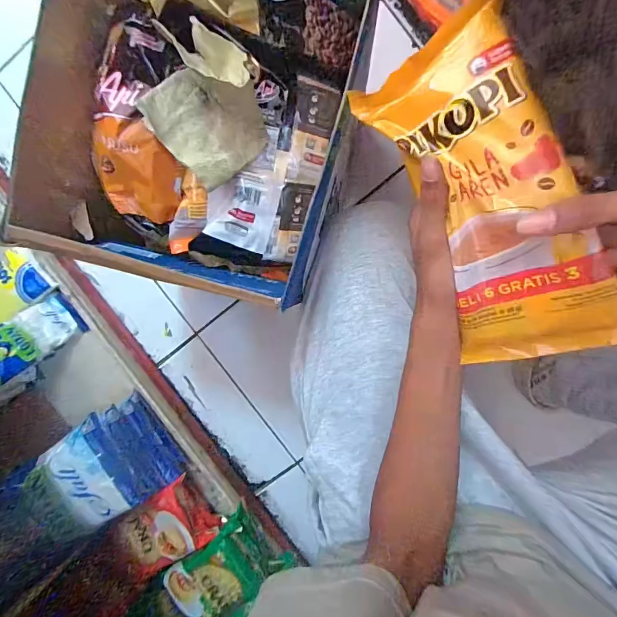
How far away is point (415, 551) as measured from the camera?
1.054 ft

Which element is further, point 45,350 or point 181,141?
point 45,350

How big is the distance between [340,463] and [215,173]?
1.014 ft

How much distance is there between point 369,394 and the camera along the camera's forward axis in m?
0.36

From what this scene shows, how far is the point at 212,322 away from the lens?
691 millimetres

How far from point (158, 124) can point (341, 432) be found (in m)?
0.34

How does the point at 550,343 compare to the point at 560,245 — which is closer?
the point at 560,245

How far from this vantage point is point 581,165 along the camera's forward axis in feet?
0.76

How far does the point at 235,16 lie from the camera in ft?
1.08

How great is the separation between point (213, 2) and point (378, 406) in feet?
1.27

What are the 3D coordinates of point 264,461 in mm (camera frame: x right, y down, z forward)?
(-82, 288, 709)

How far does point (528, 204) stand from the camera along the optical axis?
238 millimetres

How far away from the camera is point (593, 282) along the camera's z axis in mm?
245

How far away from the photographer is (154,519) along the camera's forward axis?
1.879ft

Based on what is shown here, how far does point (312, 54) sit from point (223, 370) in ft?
1.73

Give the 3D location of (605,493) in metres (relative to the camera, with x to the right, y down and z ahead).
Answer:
(0.258, 0.161, 0.325)

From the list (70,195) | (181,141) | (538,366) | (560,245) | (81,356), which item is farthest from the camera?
(81,356)

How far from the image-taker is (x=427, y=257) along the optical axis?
0.29 meters

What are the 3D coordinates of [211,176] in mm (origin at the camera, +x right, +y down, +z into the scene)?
(-89, -121, 344)

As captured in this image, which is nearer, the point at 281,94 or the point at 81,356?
the point at 281,94

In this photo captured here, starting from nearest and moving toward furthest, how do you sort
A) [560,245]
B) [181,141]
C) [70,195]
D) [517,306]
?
[560,245], [517,306], [181,141], [70,195]

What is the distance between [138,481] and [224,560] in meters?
0.17

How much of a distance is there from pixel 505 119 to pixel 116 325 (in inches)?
26.12
